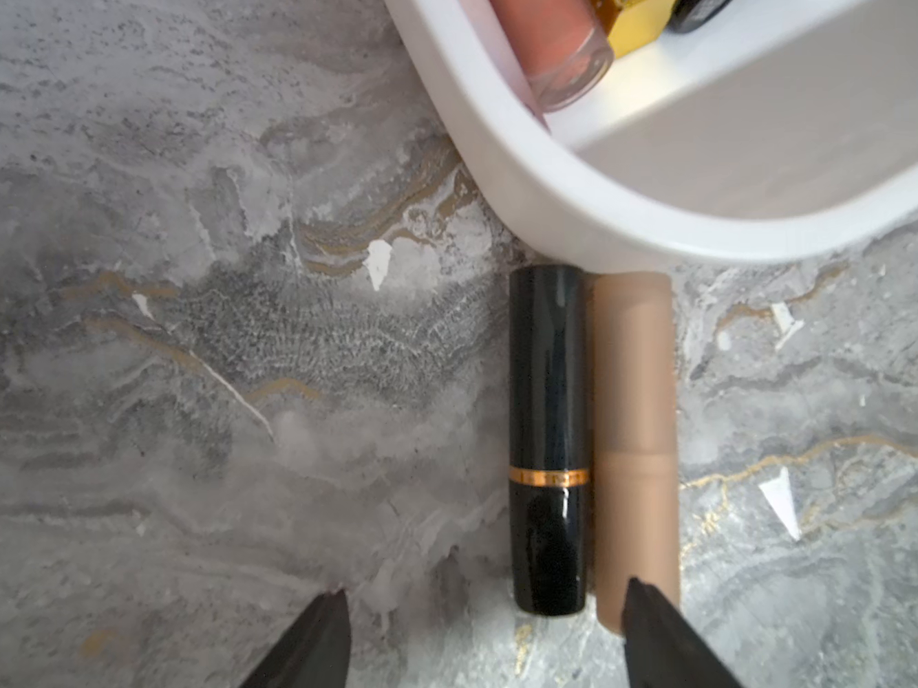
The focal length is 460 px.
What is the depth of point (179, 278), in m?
0.121
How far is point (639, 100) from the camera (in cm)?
13.2
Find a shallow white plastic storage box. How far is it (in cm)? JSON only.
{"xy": [807, 90], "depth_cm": 13.5}
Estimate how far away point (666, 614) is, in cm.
8.2
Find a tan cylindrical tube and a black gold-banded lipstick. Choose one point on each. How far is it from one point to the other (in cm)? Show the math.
Tan cylindrical tube: pixel (637, 514), depth ≈ 10.9 cm
Black gold-banded lipstick: pixel (550, 374), depth ≈ 11.1 cm
Offset in the image plane ≈ 3.7 cm
Depth offset = 11.1 − 10.9 = 0.2 cm
Distance = √(offset in the image plane² + depth offset²) = √(3.7² + 0.2²) = 3.7 cm
